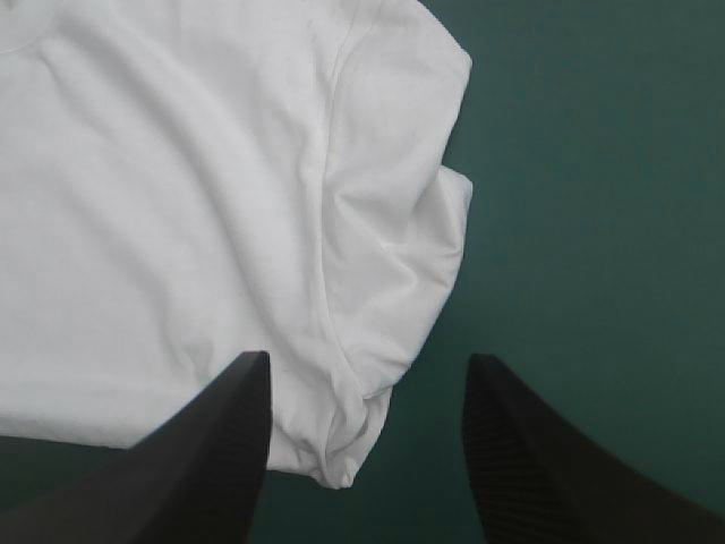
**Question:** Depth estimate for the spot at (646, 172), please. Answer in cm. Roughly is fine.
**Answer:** approximately 30 centimetres

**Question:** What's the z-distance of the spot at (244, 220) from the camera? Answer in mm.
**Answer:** approximately 314 millimetres

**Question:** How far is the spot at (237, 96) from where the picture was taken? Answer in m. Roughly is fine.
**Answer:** approximately 0.32 metres

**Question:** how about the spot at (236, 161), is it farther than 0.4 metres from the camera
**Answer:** nope

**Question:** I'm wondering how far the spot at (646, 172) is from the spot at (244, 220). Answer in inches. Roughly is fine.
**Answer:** approximately 9 inches

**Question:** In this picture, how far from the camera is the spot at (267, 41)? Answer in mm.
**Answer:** approximately 324 millimetres

